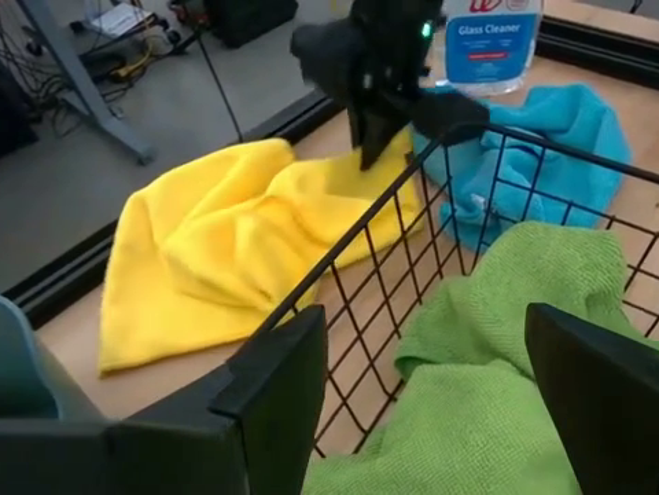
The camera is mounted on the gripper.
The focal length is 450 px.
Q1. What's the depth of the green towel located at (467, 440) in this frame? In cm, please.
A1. 20.3

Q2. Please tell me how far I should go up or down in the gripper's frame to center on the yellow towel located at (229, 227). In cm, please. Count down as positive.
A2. 5.0

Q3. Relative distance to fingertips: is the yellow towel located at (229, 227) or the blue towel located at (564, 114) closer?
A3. yellow towel

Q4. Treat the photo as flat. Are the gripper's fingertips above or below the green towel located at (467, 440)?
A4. above

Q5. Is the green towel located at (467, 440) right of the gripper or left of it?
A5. right

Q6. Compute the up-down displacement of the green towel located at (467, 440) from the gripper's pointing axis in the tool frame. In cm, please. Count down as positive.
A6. 9.5

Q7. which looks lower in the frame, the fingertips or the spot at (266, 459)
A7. the spot at (266, 459)

